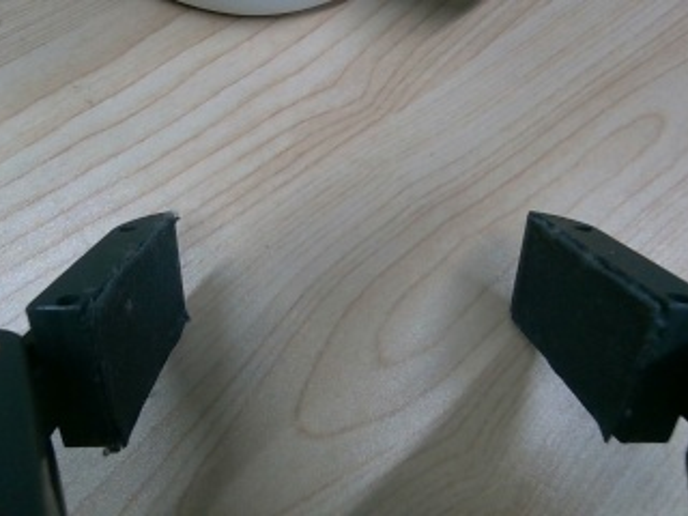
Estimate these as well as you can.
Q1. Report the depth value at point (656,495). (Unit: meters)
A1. 0.093 m.

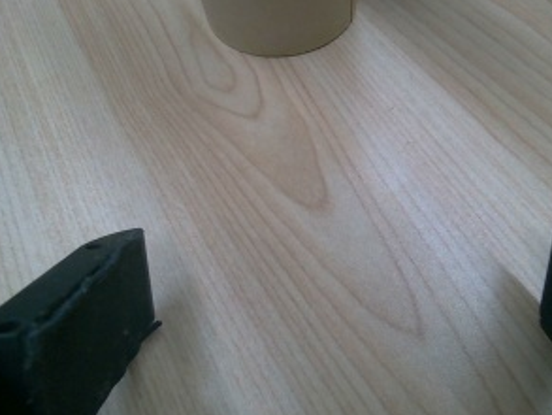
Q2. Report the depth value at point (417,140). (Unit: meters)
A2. 0.116 m.

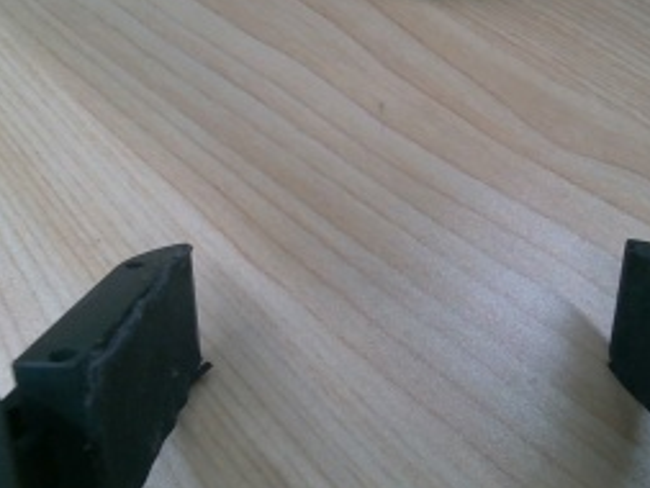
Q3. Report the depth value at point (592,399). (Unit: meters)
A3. 0.096 m.

